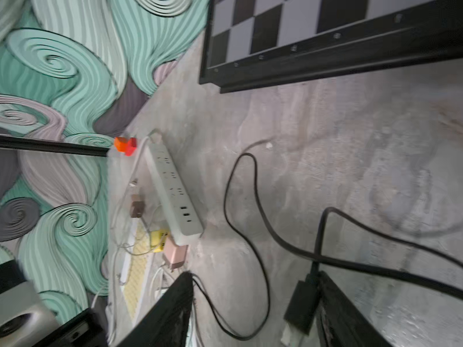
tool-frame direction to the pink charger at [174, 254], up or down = down
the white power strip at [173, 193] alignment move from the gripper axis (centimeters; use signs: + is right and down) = [-13.9, 10.2]
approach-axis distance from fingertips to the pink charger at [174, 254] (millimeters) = 190
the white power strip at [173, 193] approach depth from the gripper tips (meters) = 0.236
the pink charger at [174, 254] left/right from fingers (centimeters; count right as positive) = -13.6
